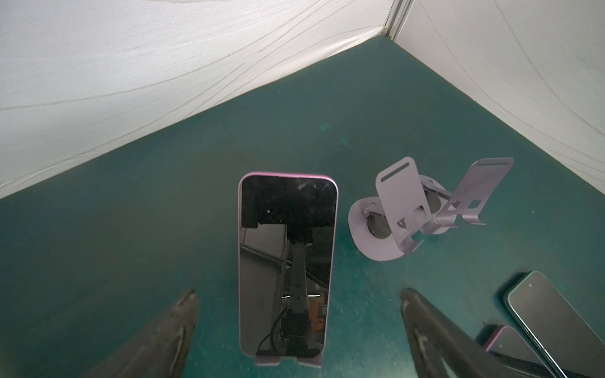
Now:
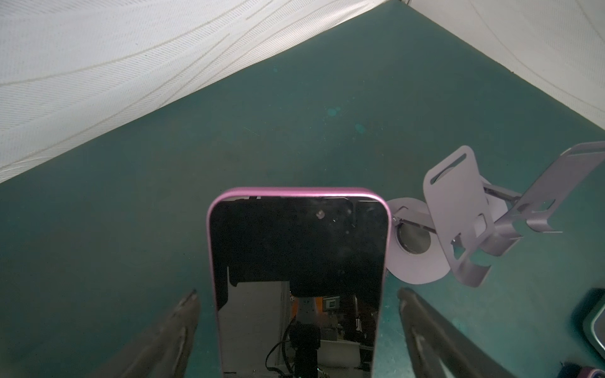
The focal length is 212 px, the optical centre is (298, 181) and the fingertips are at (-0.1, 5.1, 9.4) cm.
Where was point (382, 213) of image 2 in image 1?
[333, 188]
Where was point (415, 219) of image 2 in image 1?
[379, 210]
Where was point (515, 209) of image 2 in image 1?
[451, 205]
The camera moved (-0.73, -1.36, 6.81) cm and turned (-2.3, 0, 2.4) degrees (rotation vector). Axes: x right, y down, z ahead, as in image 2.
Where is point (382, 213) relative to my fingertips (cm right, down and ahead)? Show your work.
Same point in image 1: (333, 188)
Lens distortion: small
Without the rotation = (333, 188) rotated by (2.3, 0, -2.4) degrees = (333, 178)
Parallax in x = 333 - 382 = -49 px
Pixels from centre = 333 - 298 = 35 px
Depth = (focal length × move right - pixels from centre × move ahead) / parallax = (212 × (-0.73) - 35 × 6.81) / (-49) = (-154.76 - 238.35) / (-49) = -393.11 / (-49) = 8.0 cm
Right of the camera = (x - centre x) × depth / focal length = (382 - 298) × 8.0 / 212 = 3.2 cm
Down from the camera = (y - centre y) × depth / focal length = (213 - 181) × 8.0 / 212 = 1.2 cm
Offset = (right, down, depth) - fingertips = (3.2, 1.2, 8.0) - (-0.1, 5.1, 9.4) = (3.3, -3.9, -1.4) cm
Between the fingers? no
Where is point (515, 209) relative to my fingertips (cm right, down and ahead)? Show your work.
Same point in image 1: (451, 205)
Lens distortion: small
Without the rotation = (451, 205) rotated by (2.3, 0, -2.4) degrees = (451, 190)
Parallax in x = 451 - 515 = -64 px
Pixels from centre = 451 - 298 = 153 px
Depth = (focal length × move right - pixels from centre × move ahead) / parallax = (212 × (-0.73) - 153 × 6.81) / (-64) = (-154.76 - 1041.93) / (-64) = -1196.69 / (-64) = 18.7 cm
Right of the camera ≈ 19.3 cm
Down from the camera ≈ 2.3 cm
Offset = (right, down, depth) - fingertips = (19.3, 2.3, 18.7) - (-0.1, 5.1, 9.4) = (19.4, -2.8, 9.3) cm
Between the fingers? no
